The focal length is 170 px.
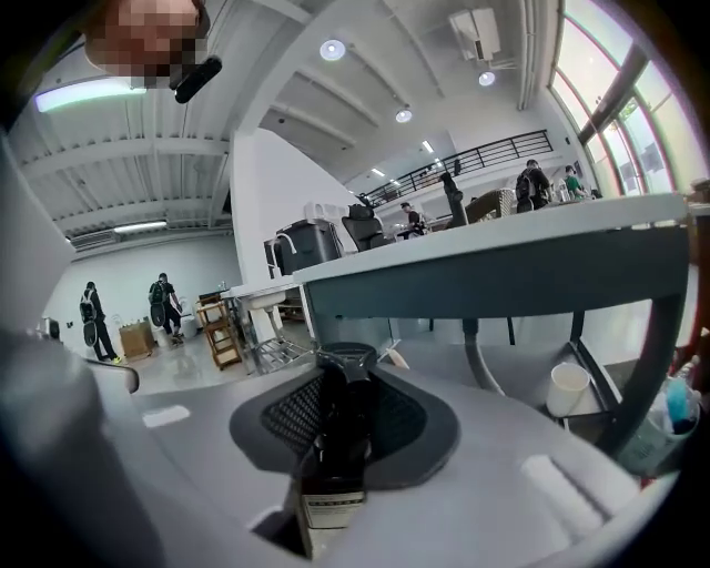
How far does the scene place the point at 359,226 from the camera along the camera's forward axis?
1.714 meters

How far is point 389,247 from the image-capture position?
225 millimetres

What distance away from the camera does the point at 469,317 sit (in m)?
0.178

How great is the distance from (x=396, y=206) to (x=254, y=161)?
5.686 meters

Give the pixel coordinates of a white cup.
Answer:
[567, 388]

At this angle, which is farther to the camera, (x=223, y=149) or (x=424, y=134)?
(x=424, y=134)

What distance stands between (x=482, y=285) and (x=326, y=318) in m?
0.348

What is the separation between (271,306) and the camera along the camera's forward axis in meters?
1.137

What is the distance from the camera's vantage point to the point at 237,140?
4.559ft

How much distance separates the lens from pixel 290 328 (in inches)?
61.93

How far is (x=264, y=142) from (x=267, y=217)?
1.677 meters

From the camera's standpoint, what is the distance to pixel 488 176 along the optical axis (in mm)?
3936

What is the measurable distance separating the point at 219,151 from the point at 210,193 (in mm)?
1524

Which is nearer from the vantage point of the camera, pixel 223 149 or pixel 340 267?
pixel 340 267

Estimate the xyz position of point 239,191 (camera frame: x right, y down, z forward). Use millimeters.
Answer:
(-1149, -910, 1430)

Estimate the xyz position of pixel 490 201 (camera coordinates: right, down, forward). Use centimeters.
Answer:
(57.7, -32.3, 53.8)

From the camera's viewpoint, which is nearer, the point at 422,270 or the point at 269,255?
the point at 422,270

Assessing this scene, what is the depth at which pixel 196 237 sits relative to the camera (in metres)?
3.546
